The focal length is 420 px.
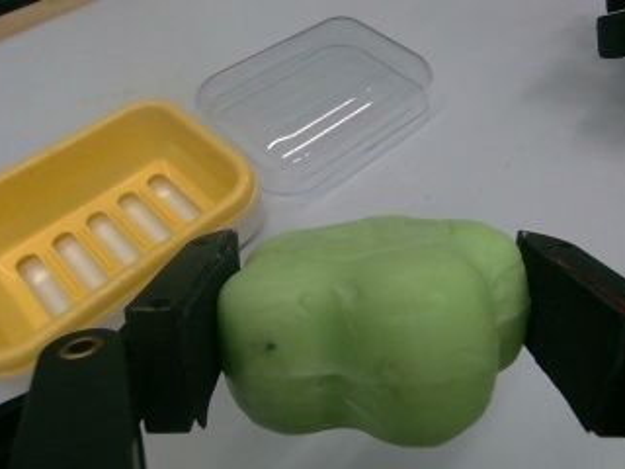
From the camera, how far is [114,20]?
0.335 meters

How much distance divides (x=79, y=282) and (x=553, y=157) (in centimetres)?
26.0

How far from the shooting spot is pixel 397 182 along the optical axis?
9.14 inches

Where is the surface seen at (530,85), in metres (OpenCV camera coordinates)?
(0.148, -0.101, 0.277)

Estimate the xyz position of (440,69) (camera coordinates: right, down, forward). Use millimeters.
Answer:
(89, -115, 288)

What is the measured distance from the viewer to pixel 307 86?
28.1cm

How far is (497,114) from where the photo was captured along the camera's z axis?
26.1cm

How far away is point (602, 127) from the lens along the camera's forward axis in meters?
0.251

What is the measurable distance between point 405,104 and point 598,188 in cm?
12.3

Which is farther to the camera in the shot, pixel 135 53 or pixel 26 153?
pixel 135 53

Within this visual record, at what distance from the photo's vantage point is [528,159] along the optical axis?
239 mm

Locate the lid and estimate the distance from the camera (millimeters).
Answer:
[317, 100], 273 millimeters

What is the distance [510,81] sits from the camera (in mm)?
280

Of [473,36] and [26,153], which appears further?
[473,36]

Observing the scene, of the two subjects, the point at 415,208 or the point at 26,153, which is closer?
the point at 415,208

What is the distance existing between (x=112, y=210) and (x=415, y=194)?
0.513 feet

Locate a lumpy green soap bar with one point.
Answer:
[374,325]

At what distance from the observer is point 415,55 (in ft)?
0.979

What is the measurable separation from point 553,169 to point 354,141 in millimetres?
116
